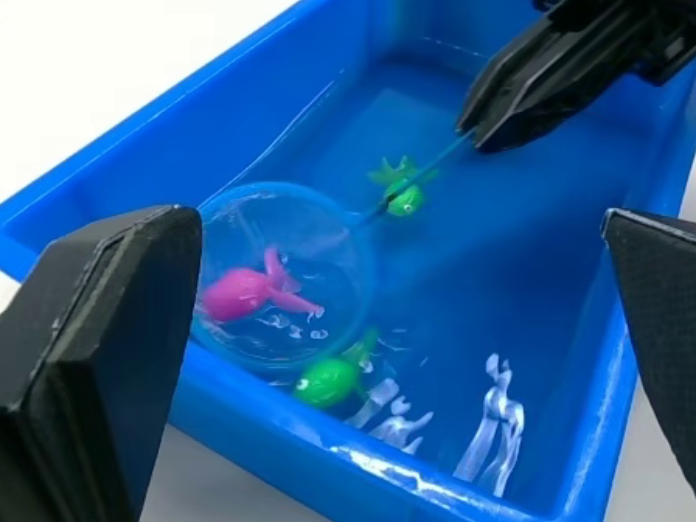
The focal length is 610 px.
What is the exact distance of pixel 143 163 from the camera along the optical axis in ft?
0.750

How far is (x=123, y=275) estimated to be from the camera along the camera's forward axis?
2.66 inches

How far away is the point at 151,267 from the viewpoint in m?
0.074

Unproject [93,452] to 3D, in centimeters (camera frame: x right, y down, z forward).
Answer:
(-2.7, 2.0, 6.4)

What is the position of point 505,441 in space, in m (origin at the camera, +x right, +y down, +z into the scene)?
(0.052, 0.060, 0.199)

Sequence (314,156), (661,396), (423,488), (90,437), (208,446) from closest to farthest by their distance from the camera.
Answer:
(90,437)
(661,396)
(423,488)
(208,446)
(314,156)

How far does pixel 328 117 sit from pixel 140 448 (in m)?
0.276

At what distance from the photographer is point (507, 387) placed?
213 mm

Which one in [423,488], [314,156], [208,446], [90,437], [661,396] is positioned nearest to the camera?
[90,437]

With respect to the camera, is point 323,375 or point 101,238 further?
point 323,375

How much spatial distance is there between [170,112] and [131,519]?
0.189m

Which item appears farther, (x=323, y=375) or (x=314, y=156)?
(x=314, y=156)

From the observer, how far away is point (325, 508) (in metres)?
0.182

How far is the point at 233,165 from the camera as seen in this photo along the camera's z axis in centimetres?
27.7

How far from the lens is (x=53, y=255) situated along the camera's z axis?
0.233ft

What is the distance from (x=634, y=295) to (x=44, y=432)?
0.263 feet

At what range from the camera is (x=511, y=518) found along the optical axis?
125 millimetres

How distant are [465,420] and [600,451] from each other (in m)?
0.071

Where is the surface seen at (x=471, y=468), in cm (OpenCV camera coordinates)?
(3.9, 6.6, 19.3)

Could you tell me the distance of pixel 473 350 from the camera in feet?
0.732

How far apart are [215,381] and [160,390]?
75mm

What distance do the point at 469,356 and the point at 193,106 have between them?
0.146 meters

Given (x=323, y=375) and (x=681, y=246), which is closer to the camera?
(x=681, y=246)
